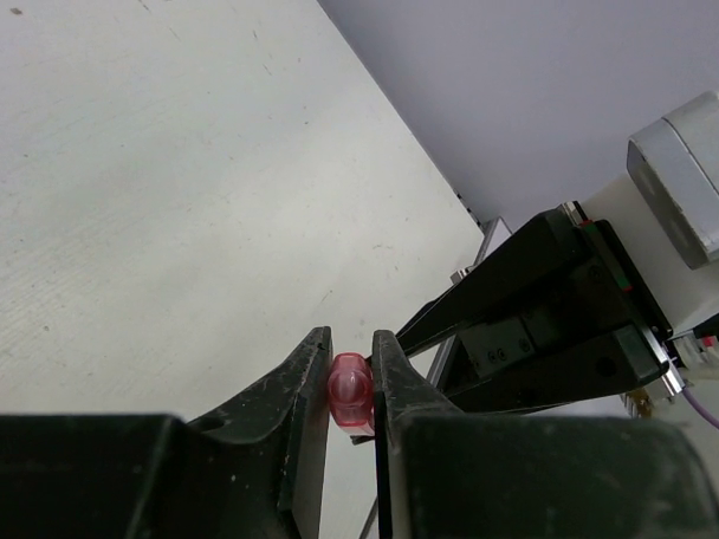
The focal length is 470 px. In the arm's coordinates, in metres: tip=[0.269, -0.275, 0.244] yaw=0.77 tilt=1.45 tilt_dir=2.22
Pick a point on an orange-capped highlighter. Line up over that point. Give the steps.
Orange-capped highlighter: at (350, 378)
Spot straight below the gripper: (114, 440)
Gap right in the image ≈ -0.014 m (as if seen from straight overhead; perspective puts the point's pixel right of the landing spot)
Gap up in the image ≈ -0.020 m (as if seen from straight overhead; perspective puts the point's pixel above the landing spot)
Image right, in the arm's axes = (cos(yaw), sin(yaw)) = (cos(0.77), sin(0.77)) = (0.718, 0.696)
Image up, in the arm's axes = (-sin(yaw), cos(yaw)) = (-0.696, 0.718)
Move = gap right · image right + gap up · image up = -0.014 · (0.718, 0.696) + (-0.020) · (-0.696, 0.718) = (0.004, -0.024) m
Goal = tip + move = (0.269, -0.275) + (0.004, -0.024) = (0.273, -0.299) m
Length of the move = √(0.004² + (-0.024)²) = 0.024 m
Lined up already (within 0.02 m)? 0.024 ≥ 0.02, so no
